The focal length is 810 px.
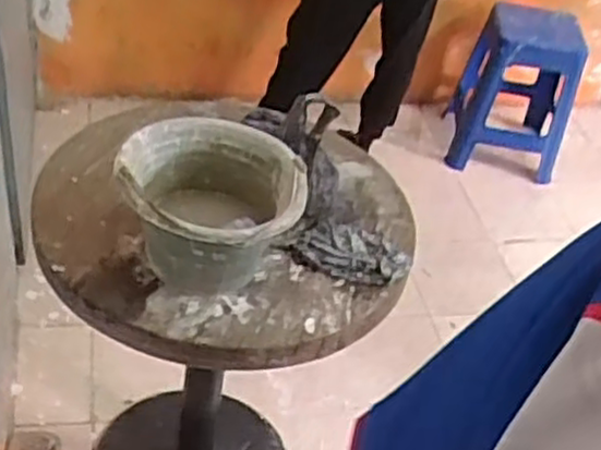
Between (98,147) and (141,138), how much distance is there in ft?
0.846

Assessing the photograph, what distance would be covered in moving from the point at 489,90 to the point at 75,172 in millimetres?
1874

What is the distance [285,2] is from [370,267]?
1.866 metres

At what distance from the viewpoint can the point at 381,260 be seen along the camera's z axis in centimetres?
122.3

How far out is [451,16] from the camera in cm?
268.9

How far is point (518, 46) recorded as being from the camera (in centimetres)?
268.7

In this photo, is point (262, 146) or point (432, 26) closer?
point (262, 146)

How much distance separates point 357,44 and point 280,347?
1.739 meters

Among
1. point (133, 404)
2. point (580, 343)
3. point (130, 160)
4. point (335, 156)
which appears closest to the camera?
point (580, 343)

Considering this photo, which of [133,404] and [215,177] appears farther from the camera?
[133,404]

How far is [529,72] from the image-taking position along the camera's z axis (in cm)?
275.2

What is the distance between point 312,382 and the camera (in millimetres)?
2038

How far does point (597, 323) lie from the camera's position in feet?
0.797

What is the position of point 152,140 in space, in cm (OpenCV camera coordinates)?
(-21.1, -12.1, 115.4)

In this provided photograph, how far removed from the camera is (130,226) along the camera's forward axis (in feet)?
3.981

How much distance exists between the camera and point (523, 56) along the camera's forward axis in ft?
8.896

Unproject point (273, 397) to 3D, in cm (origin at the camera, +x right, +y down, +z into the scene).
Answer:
(-6.7, 42.5, 198.2)

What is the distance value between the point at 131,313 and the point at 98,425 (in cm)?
82.0

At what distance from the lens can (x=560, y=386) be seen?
9.78 inches

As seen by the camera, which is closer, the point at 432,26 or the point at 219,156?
the point at 219,156

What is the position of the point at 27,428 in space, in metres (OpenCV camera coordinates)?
(-0.615, 0.460, 1.784)

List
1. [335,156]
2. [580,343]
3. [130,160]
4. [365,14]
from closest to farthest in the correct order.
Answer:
[580,343] → [130,160] → [335,156] → [365,14]

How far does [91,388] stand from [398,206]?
39.33 inches
